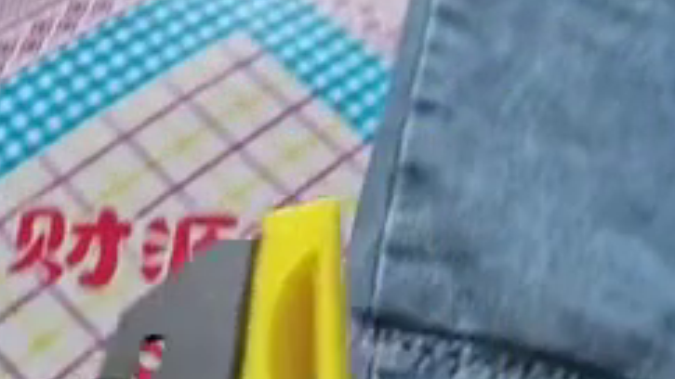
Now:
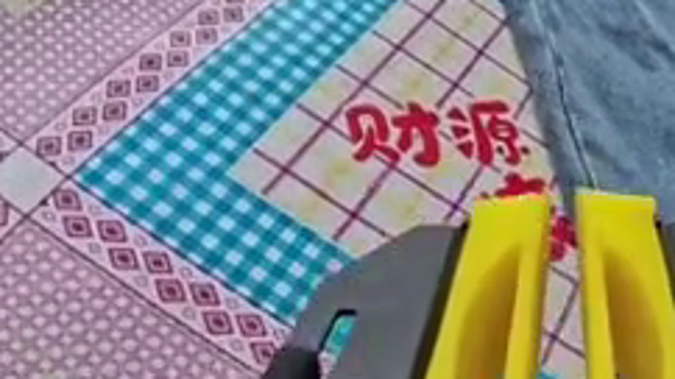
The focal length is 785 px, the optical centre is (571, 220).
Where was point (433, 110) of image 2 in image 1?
[132, 219]
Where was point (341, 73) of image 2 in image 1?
[44, 167]
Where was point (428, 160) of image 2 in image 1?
[96, 275]
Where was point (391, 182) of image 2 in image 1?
[41, 300]
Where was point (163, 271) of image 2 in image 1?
out of view
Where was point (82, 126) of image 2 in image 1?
out of view
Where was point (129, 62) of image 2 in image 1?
out of view
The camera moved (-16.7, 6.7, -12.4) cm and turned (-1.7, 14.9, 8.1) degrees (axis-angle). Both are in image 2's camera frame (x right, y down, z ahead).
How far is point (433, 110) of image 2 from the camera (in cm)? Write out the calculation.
Match in image 1: (132, 219)
Lens distortion: too large to triangulate
Depth ≈ 33.8 cm
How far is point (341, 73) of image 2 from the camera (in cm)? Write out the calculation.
Match in image 1: (44, 167)
Lens distortion: too large to triangulate
Depth ≈ 32.0 cm
